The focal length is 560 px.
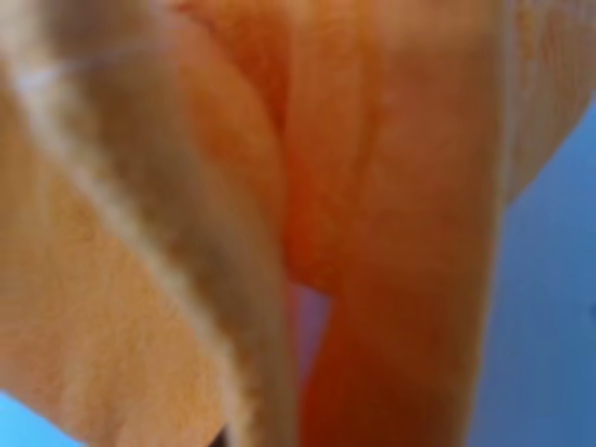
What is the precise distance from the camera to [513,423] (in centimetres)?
15.3

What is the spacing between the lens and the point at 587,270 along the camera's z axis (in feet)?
0.439
